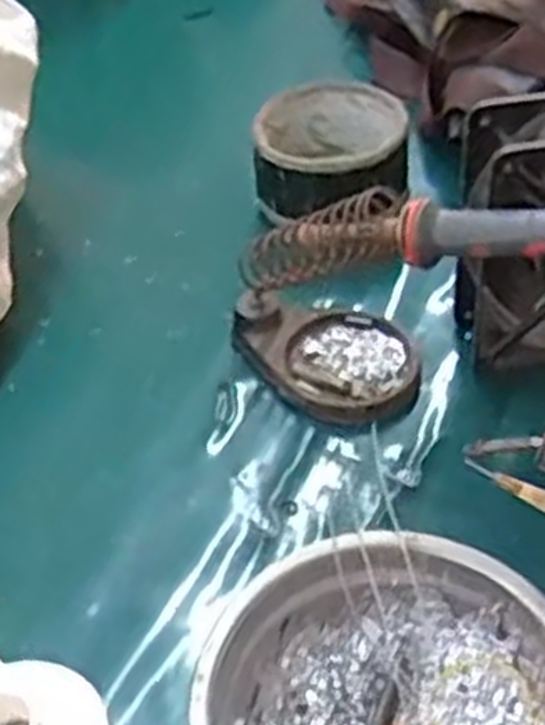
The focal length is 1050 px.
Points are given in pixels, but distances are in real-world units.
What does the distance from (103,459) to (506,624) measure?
197 millimetres

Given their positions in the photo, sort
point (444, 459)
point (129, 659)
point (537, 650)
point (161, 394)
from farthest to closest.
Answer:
point (161, 394)
point (444, 459)
point (129, 659)
point (537, 650)

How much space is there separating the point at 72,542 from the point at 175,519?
43 millimetres

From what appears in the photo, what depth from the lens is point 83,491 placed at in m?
0.455

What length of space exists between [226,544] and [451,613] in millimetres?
100

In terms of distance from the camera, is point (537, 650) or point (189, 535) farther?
point (189, 535)

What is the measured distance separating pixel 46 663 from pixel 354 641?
4.47 inches

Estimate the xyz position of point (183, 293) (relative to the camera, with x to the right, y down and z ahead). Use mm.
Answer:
(-45, -35, 545)

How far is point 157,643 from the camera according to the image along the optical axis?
39.6cm

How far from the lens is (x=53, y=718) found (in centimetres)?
37.2

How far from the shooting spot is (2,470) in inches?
18.50

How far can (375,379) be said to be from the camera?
484 millimetres

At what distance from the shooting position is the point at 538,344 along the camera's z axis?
0.491m

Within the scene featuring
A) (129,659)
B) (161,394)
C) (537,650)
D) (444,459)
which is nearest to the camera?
(537,650)

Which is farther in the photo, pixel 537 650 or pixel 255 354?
pixel 255 354

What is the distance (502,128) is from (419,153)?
214 millimetres

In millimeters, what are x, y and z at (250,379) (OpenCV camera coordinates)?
(-10, 8, 499)

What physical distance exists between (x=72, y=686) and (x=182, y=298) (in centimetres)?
22.0

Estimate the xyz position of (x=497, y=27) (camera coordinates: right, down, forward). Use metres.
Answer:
(0.130, -0.192, 0.614)

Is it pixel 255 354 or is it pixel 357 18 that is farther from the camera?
pixel 357 18

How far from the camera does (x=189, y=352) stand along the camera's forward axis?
1.675 feet

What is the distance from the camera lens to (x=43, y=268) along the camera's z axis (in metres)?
0.584

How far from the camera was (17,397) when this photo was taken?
1.650 ft
